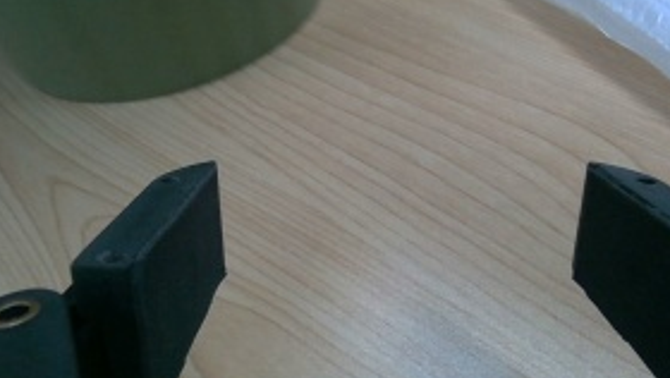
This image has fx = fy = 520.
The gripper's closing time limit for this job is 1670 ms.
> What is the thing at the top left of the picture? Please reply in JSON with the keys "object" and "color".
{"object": "rounded container, only its lower part visible", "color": "green"}
> depth of the point at (539, 374) relative to the point at (70, 316), how much more
Report lengths in m. Format: JSON
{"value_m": 0.062}
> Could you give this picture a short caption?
Open gripper above a tabletop
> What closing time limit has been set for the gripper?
The gripper's closing time limit is 1670 ms.
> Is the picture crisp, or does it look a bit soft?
A bit soft and grainy
